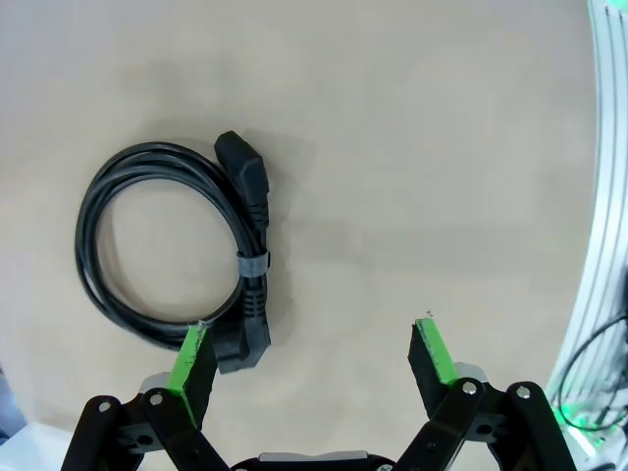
depth from camera for the surface at [36, 284] 25.7cm, roughly.
How much further from the camera does the surface at [587, 437] appear to be than the surface at [193, 451]? 31.2cm farther.
Range to the surface at [600, 141]? It's about 32.8cm away.
Depth check: which is nearer the camera, the surface at [304, 422] or the surface at [102, 70]? The surface at [102, 70] is nearer the lens.
Work out how far the surface at [444, 296] is from the camera's viewpoint. 23.7cm from the camera.
Give an estimate of the distance between the surface at [102, 70] and the surface at [36, 284]. Best guess: 20.0cm.
